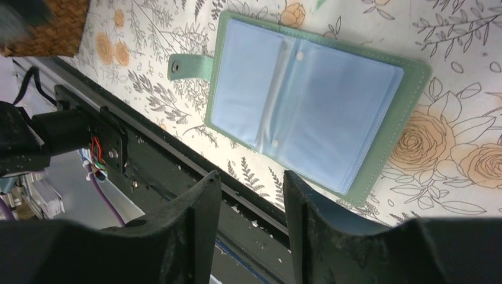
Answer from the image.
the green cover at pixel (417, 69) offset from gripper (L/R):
right: 9.6 centimeters
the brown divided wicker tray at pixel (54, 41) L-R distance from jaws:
left: 25.4 centimeters
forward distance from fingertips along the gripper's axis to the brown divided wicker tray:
22.7 centimeters
